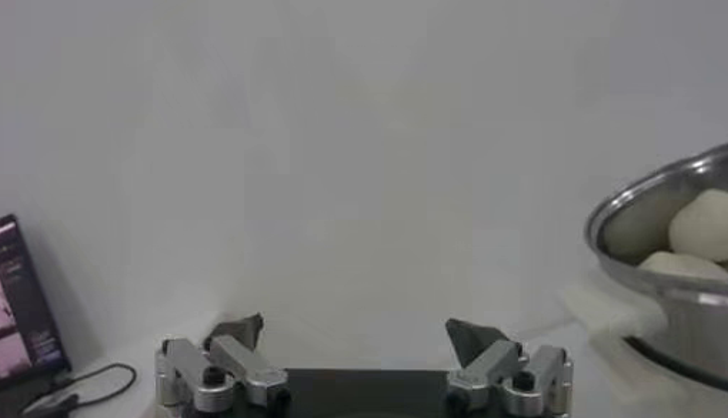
Measured in 3D, the distance from the point at 327,179 to the point at 597,231 is 37 centimetres.
The distance between the lens and the point at 327,179 is 68 centimetres.
The point at 22,124 is at a depth of 71 centimetres.
The distance of the point at 126,290 from the point at 446,303 is about 51 centimetres.
In this image, the depth of the point at 471,186 is roughly 67 centimetres.
In the depth comparison of the point at 293,206 and the point at 597,231, the closer one is the point at 597,231.
The point at 446,303 has a depth from the camera of 69 centimetres.
